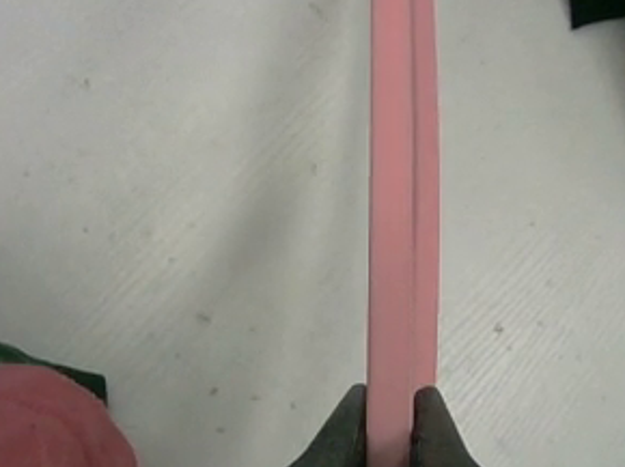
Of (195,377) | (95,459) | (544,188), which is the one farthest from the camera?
(544,188)

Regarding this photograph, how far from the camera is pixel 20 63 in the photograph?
35.9 centimetres

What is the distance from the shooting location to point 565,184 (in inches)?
14.93

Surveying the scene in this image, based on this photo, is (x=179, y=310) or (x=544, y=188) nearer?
(x=179, y=310)

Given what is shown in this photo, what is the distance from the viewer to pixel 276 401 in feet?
1.122

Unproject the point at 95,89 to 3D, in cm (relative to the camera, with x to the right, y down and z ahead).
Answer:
(-8.6, -5.8, 36.1)

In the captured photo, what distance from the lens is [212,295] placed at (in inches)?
13.71

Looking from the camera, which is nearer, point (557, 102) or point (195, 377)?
point (195, 377)

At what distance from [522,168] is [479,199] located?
0.026 metres

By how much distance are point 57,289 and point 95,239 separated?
0.024m

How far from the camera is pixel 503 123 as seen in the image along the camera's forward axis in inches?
15.02

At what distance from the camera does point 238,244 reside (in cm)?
35.4

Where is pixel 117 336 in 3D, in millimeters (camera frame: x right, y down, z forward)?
(-75, 41, 340)

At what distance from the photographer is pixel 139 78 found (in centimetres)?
36.4

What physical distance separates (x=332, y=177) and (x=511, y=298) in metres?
0.094

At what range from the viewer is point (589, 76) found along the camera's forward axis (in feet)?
1.289

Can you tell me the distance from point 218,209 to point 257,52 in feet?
0.234

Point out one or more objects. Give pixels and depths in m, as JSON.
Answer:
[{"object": "pink bar", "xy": [399, 104], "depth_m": 0.145}]
